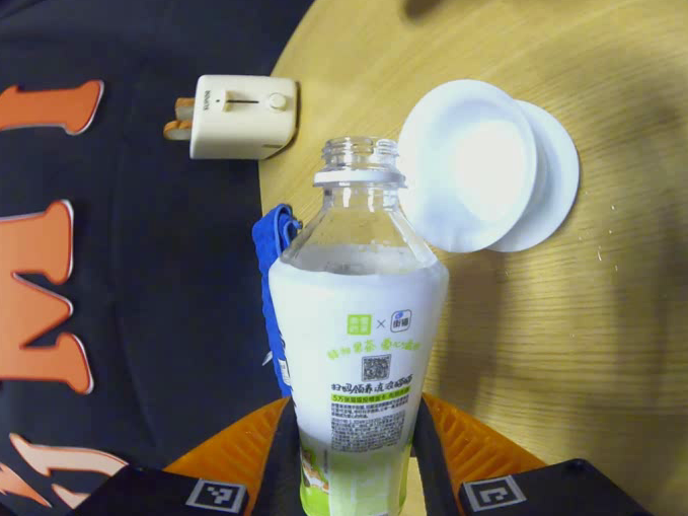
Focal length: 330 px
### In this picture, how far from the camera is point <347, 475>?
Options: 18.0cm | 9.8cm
9.8cm

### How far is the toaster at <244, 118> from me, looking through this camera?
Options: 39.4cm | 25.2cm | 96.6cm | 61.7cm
39.4cm

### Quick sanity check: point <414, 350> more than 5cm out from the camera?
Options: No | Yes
Yes

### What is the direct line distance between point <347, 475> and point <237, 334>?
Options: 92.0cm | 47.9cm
47.9cm

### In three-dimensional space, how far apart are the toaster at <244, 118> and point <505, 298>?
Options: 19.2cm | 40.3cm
40.3cm

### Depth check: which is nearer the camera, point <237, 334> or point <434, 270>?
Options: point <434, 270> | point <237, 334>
point <434, 270>

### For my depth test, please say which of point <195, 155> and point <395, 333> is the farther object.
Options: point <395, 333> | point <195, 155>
point <195, 155>

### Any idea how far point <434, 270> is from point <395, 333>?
2.4cm

